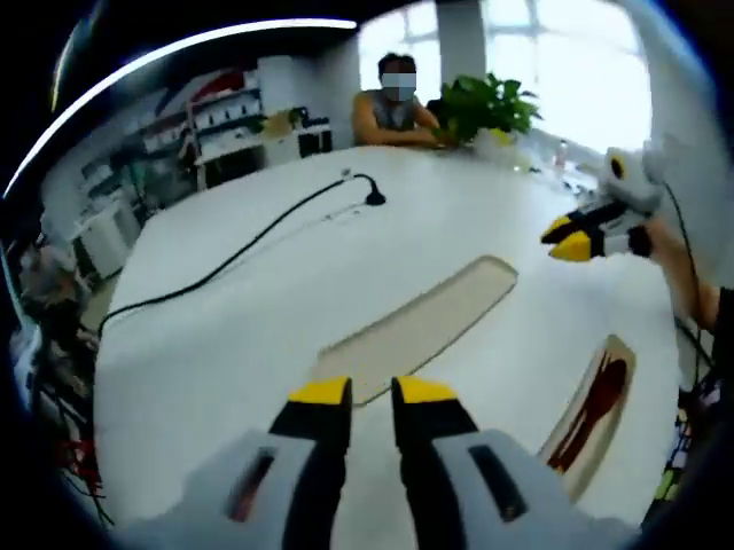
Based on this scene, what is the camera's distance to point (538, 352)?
0.172 metres

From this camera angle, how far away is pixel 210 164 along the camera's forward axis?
241.9 cm

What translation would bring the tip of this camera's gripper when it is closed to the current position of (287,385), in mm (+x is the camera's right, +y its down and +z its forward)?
(-64, 37, 38)

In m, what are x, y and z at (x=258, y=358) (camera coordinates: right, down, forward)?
(-0.100, 0.074, 0.181)

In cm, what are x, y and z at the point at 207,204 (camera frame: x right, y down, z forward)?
(-46.2, -18.8, 52.9)

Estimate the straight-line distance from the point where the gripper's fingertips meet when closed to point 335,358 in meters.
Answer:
0.068

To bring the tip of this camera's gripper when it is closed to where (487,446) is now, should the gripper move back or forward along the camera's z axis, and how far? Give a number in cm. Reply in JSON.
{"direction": "back", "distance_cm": 6.8}

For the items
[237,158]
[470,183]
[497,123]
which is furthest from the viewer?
[237,158]

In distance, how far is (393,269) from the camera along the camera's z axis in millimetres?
272

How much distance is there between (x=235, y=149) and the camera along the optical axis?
81.15 inches

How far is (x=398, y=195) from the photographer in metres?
0.458

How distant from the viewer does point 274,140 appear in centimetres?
210.5

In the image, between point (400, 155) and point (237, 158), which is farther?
point (237, 158)

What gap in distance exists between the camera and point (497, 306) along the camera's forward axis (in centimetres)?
22.1

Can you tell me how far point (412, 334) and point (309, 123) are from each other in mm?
3059

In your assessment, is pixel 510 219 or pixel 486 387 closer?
pixel 486 387

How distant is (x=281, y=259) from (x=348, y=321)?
14.1cm

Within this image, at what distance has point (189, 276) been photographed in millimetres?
273

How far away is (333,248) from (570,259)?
0.289 meters

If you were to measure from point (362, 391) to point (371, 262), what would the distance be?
0.158m

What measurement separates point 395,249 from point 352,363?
0.548ft

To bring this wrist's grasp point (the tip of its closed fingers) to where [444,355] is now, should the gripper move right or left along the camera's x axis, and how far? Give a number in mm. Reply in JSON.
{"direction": "right", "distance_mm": 60}

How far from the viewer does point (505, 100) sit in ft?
2.002

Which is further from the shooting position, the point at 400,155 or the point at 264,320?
the point at 400,155

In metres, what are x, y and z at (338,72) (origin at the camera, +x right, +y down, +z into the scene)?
(-0.649, -3.687, 3.259)

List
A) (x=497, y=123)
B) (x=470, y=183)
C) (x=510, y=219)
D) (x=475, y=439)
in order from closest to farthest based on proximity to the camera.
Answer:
(x=475, y=439) < (x=510, y=219) < (x=470, y=183) < (x=497, y=123)
